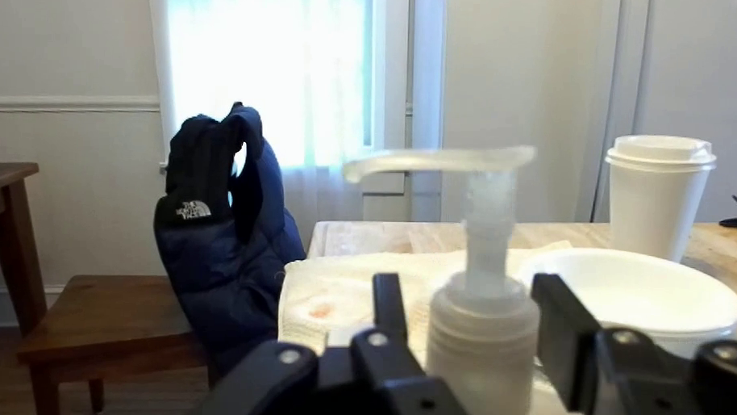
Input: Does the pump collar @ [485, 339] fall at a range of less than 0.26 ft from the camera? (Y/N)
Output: N
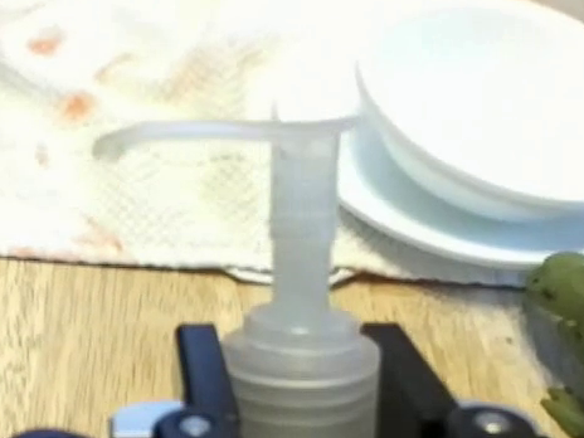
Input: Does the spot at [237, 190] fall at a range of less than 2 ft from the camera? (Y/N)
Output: Y
